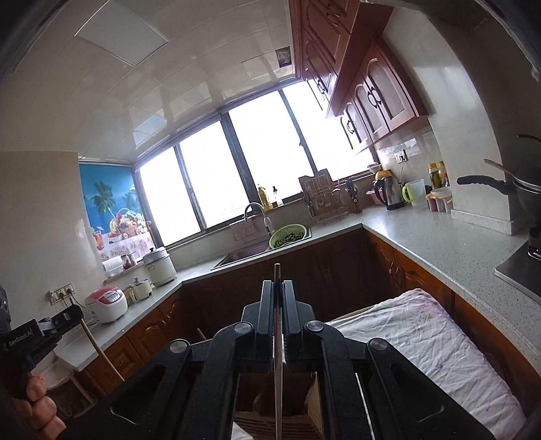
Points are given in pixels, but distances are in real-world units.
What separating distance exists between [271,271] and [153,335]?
921 millimetres

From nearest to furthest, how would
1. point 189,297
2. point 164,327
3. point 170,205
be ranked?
point 164,327 → point 189,297 → point 170,205

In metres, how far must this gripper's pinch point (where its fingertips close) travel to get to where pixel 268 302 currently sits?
0.034

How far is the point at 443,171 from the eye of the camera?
829 mm

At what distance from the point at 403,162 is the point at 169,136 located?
2.427 meters

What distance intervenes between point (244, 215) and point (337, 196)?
33.52 inches

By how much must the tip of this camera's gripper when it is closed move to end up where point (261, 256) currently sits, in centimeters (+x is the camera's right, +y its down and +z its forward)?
(-9.0, 12.7, 126.7)

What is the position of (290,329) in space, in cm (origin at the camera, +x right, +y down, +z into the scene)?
(0.6, 3.8, 7.6)

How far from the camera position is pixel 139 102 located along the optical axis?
3.843 ft

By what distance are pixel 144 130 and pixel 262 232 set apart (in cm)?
162.8

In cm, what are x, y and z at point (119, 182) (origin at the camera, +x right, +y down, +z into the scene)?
(-180.5, -58.2, 187.8)

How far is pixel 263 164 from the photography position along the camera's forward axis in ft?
6.674

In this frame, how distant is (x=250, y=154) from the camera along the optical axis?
80.21 inches

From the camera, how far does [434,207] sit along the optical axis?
838mm

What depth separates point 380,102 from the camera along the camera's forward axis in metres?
0.832

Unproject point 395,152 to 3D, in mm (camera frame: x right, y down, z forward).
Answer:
(989, -658, 1422)

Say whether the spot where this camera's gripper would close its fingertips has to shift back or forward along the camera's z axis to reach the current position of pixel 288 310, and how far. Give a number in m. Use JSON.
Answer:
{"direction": "back", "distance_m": 0.040}

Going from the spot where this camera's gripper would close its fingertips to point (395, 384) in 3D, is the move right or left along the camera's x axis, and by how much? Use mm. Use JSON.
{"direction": "right", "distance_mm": 35}

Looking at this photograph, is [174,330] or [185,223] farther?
[185,223]

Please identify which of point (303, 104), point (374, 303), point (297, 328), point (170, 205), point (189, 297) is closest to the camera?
point (297, 328)

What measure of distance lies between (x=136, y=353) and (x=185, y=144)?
7.033ft

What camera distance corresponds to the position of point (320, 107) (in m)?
1.636

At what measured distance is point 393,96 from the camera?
2.331 feet

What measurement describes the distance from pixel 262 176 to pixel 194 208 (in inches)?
32.73

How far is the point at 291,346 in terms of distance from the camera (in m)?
0.070

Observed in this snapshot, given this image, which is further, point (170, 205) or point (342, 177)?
point (170, 205)
